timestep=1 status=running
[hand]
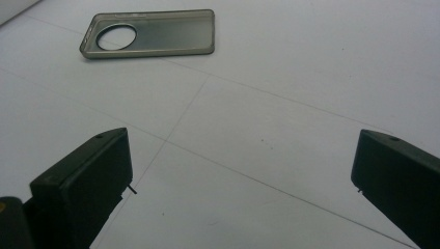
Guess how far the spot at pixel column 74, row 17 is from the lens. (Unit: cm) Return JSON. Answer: {"answer_cm": 33.1}
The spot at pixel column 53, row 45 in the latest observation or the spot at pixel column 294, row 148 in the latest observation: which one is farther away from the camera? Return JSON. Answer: {"answer": "spot at pixel column 53, row 45 in the latest observation"}
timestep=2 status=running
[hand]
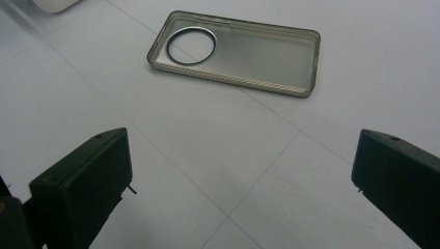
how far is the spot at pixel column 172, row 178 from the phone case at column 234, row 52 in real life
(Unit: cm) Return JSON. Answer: {"answer_cm": 14.2}
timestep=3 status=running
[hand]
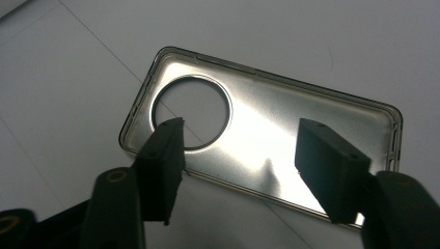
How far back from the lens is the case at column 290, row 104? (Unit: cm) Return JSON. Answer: {"answer_cm": 15.5}
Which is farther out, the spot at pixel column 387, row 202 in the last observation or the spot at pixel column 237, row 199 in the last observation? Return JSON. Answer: {"answer": "spot at pixel column 237, row 199 in the last observation"}
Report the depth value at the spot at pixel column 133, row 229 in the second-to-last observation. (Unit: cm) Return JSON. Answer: {"answer_cm": 16.9}
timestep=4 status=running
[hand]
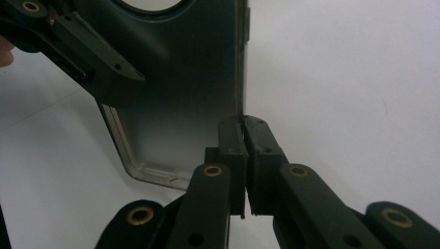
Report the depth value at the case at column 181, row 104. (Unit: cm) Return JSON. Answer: {"answer_cm": 11.8}
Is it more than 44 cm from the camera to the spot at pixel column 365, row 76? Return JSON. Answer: {"answer": false}
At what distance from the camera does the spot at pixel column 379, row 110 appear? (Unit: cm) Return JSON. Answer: {"answer_cm": 20.6}
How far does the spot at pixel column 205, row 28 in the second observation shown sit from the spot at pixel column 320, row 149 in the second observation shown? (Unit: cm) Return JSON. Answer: {"answer_cm": 18.0}
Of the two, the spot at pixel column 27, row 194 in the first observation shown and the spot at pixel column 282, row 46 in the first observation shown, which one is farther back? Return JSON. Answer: {"answer": "spot at pixel column 282, row 46 in the first observation shown"}
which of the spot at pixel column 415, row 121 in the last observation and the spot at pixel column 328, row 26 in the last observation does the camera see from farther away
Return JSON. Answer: {"answer": "spot at pixel column 328, row 26 in the last observation"}
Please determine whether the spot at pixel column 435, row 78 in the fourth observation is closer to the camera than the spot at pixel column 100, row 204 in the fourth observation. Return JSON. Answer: {"answer": false}
